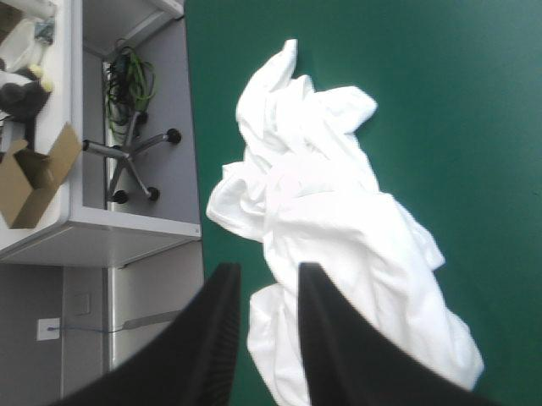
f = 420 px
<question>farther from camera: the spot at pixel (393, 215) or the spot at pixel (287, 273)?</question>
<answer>spot at pixel (287, 273)</answer>
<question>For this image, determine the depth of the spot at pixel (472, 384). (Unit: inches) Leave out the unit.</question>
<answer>11.8</answer>
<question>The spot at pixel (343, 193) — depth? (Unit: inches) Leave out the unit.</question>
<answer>14.9</answer>
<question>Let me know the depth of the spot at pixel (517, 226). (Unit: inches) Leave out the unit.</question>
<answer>12.5</answer>
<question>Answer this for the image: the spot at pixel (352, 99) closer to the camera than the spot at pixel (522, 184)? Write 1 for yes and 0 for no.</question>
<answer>0</answer>
